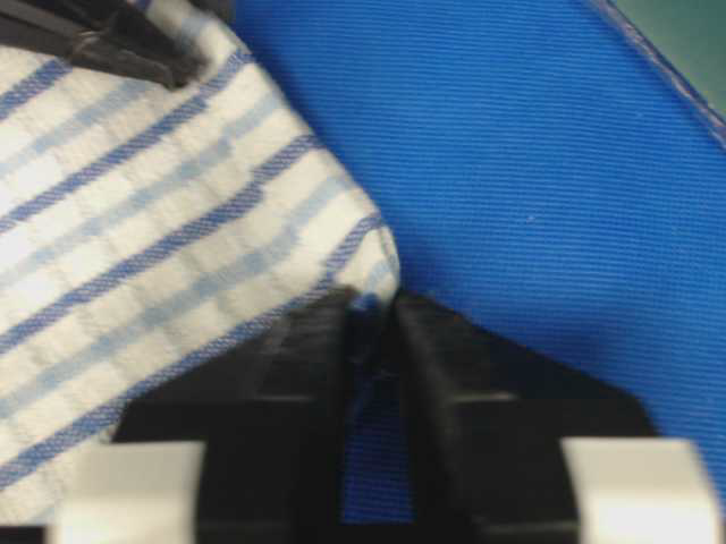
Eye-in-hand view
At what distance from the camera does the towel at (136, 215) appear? The towel at (136, 215) has a depth from the camera of 17.4 cm.
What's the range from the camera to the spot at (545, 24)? Along the camera's viewing axis, the spot at (545, 24) is 17.9 cm out.
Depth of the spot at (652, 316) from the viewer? Judging by eye, the spot at (652, 316) is 16.4 cm from the camera.
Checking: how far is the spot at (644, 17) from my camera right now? Along the camera's viewing axis, the spot at (644, 17) is 17.7 cm out.
